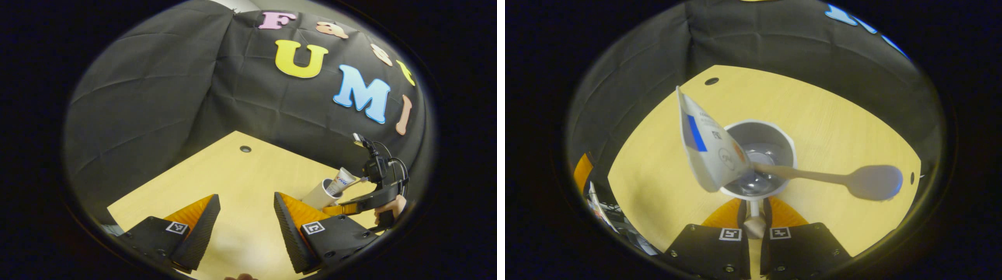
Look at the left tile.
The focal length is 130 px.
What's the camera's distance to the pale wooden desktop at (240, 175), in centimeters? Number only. 44.2
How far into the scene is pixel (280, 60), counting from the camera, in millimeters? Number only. 709
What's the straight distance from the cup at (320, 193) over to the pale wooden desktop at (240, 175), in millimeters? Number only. 288
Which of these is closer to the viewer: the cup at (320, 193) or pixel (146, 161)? cup at (320, 193)
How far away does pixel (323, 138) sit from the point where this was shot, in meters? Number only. 0.734
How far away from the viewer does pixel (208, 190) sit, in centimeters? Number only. 33.8
